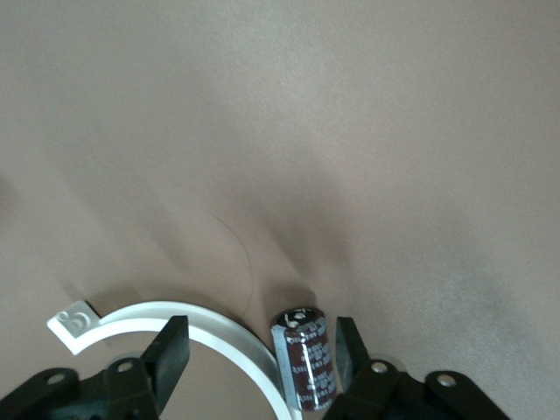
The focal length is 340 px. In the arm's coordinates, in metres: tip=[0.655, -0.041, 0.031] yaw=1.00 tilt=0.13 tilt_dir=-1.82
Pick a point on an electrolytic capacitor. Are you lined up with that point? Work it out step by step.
Electrolytic capacitor: at (305, 359)
Spot straight below the gripper: (270, 318)
Gap right in the image: about 0.021 m
Gap up in the image: about -0.014 m
Image right, in the arm's axes = (cos(yaw), sin(yaw)) = (cos(1.00), sin(1.00)) = (0.540, 0.841)
Image up, in the arm's axes = (-sin(yaw), cos(yaw)) = (-0.841, 0.540)
Move = gap right * image right + gap up * image up = 0.021 * (0.540, 0.841) + (-0.014) * (-0.841, 0.540) = (0.023, 0.010) m
New position = tip + move = (0.655, -0.041) + (0.023, 0.010) = (0.678, -0.031) m
Length of the move = sqrt(0.023^2 + 0.010^2) = 0.025 m
Lined up (within 0.02 m)? 0.025 >= 0.02, so no
